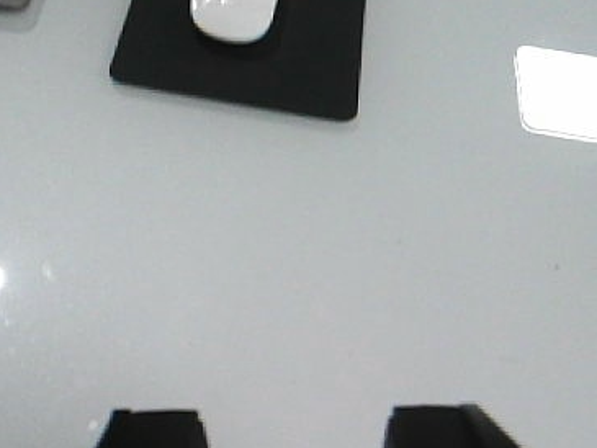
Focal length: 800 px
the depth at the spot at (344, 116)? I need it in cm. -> 53.0 cm
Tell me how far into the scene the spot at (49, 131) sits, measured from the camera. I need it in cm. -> 48.6 cm
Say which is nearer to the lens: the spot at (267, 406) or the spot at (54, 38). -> the spot at (267, 406)
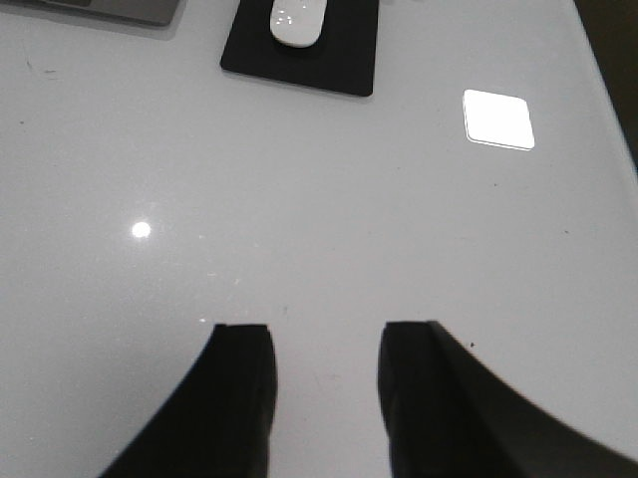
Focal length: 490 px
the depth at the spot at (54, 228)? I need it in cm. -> 39.0 cm
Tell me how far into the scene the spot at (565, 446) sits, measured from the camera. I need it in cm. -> 7.0 cm
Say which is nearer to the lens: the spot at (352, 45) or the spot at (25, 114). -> the spot at (25, 114)
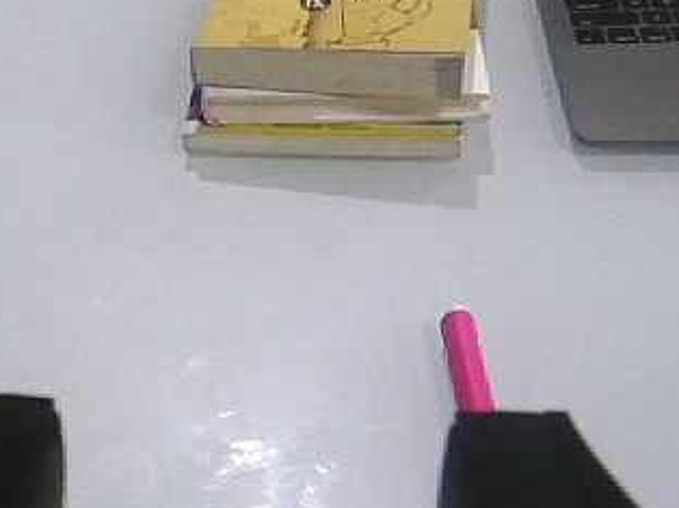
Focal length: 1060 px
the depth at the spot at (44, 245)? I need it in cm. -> 54.1 cm
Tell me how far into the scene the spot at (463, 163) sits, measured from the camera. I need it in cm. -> 58.7 cm
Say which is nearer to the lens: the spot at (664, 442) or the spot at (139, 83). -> the spot at (664, 442)
